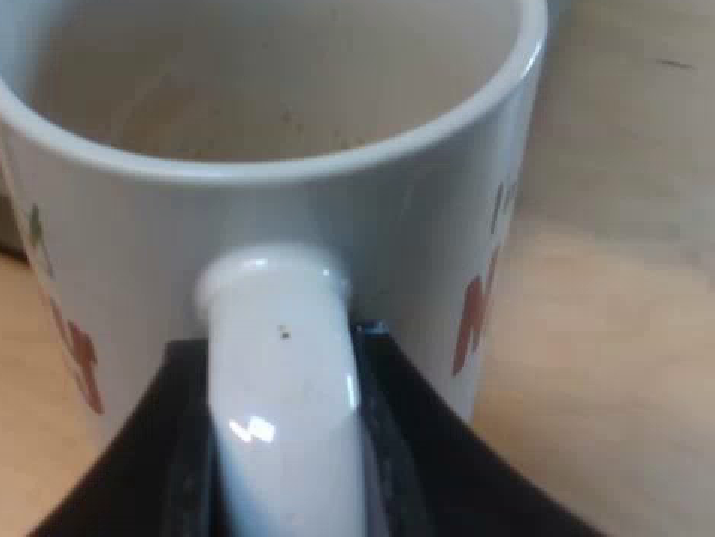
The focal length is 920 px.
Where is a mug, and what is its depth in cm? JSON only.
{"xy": [253, 81], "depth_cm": 18.3}
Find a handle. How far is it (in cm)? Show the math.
Pixel: (284, 393)
Edge pixels: (208, 401), (357, 387)
Span in pixels = √((357 - 208)² + (401 - 387)²) = 150 px
Actual span ≈ 1.5 cm
Distance = focal length · actual span / span in pixels = 920 · 1.5 / 150 = 9.2 cm
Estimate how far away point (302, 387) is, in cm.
9.3
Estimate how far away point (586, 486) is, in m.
0.330
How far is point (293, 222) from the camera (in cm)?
11.0
